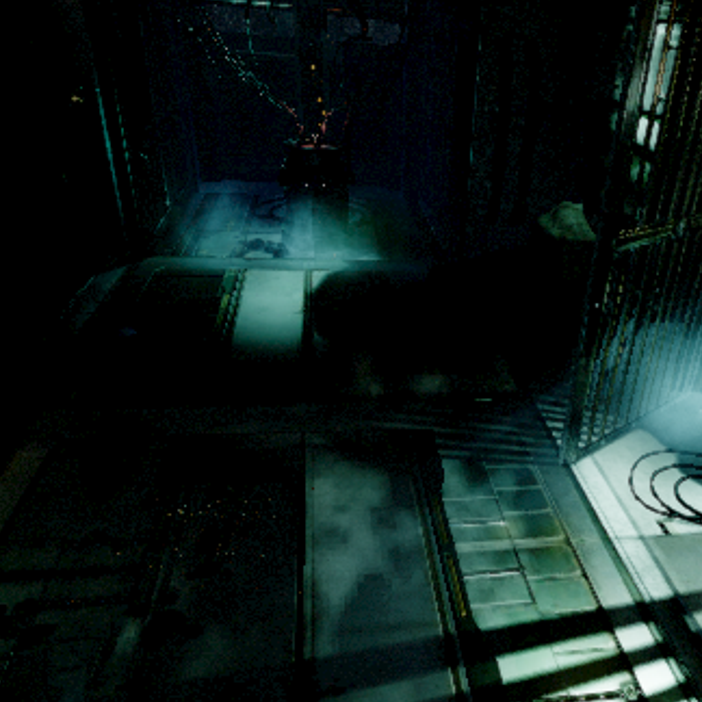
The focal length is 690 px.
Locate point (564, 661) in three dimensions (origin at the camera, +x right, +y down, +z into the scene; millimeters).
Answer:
(991, 1461, 2952)

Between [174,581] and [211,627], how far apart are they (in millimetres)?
401

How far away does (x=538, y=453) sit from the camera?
4.64m

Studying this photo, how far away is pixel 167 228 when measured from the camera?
968cm

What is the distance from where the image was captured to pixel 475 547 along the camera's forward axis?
3747 millimetres

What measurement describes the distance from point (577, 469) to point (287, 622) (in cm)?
225

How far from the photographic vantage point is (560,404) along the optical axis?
17.4 feet

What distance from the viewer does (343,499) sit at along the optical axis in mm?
4186

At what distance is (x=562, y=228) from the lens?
672 cm

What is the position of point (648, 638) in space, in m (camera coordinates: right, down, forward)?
(1.46, 1.41, 3.05)

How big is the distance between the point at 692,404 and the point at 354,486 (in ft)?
9.73

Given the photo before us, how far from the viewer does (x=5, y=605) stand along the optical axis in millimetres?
3486

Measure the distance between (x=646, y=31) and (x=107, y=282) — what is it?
5778 millimetres

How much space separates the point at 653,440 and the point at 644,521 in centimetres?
104

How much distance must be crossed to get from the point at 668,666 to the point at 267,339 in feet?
14.5

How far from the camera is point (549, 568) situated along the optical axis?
11.7 ft

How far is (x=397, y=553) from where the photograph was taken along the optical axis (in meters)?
3.71

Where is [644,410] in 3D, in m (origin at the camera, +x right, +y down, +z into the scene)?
(2.20, 0.45, 4.92)
